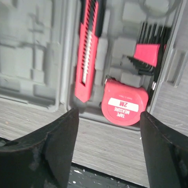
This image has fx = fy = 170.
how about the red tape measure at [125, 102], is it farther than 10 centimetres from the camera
Yes.

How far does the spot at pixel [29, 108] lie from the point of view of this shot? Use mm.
It's roughly 294 millimetres from the lens.

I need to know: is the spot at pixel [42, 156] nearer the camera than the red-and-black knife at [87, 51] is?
Yes.

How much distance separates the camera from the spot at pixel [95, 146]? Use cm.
The camera is 28.8 centimetres from the spot at pixel [95, 146].

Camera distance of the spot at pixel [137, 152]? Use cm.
It's 27.1 centimetres away.

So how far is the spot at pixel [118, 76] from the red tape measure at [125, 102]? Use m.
Somewhere around 0.036 metres.

